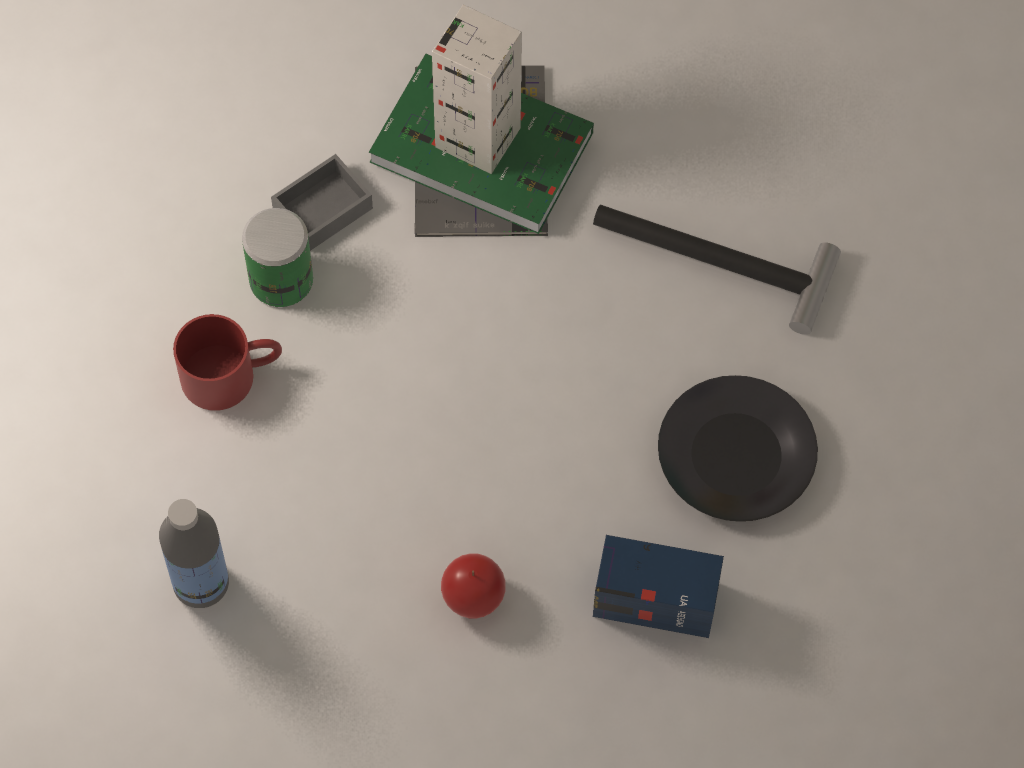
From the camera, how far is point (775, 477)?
3.095 metres

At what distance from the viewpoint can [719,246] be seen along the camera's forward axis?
3.198m

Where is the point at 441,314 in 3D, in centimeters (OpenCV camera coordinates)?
(-8.1, -8.0, 318.5)

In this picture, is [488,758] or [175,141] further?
[175,141]

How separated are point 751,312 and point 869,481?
24.5 cm

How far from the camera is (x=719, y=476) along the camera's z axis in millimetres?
3096

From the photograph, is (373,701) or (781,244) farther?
(781,244)

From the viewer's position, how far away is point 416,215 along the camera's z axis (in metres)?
3.229

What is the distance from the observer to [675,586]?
2.958 metres

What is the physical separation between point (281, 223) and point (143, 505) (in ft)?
1.151

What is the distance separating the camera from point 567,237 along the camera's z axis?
10.594 ft

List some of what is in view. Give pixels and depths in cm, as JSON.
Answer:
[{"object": "mug", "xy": [218, 361], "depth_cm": 315.3}, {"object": "box", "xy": [657, 586], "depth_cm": 295.7}]

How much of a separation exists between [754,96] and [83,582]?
3.229 ft

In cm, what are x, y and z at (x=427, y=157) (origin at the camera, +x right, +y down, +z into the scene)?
(-9.9, -26.5, 323.4)

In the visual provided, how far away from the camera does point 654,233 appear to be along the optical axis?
3204mm

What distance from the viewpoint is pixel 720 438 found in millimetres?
3116

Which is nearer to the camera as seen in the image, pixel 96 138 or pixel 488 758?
pixel 488 758

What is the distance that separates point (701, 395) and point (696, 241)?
0.193 meters
